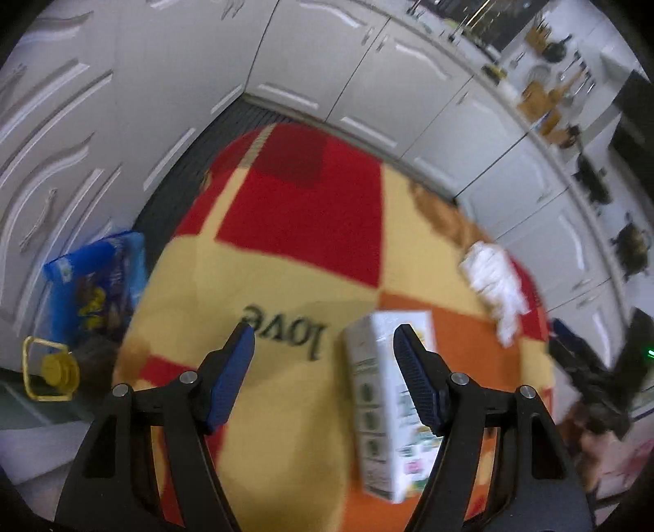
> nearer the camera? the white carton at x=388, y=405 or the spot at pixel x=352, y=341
The white carton at x=388, y=405 is closer.
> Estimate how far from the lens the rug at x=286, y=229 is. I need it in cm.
That's 18.5 centimeters.
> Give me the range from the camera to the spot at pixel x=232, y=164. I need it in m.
It's roughly 0.203 meters from the lens.
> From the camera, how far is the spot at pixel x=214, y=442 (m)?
0.104 meters, roughly.
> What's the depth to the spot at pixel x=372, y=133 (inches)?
It's about 46.2 inches away.
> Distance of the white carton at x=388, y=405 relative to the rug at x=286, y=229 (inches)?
The distance is about 5.4 inches.
